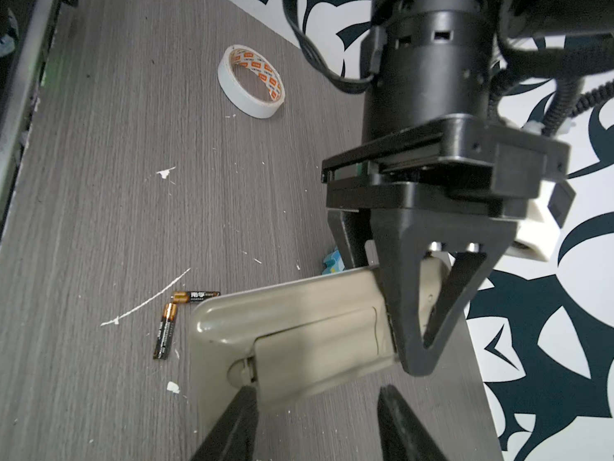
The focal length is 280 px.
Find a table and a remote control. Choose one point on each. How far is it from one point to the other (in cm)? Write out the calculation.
Table: at (112, 204), depth: about 25.0 cm
Remote control: at (241, 315), depth: about 10.7 cm
Difference across the image: about 16.6 cm
Depth difference = 25.0 - 10.7 = 14.3 cm
Total distance = sqrt(difference across the image^2 + depth difference^2) = sqrt(16.6^2 + 14.3^2) = 21.9 cm
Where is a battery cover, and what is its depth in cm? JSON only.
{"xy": [319, 337], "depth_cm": 11.6}
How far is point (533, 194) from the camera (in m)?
0.100
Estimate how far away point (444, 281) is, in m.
0.143
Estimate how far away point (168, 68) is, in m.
0.332
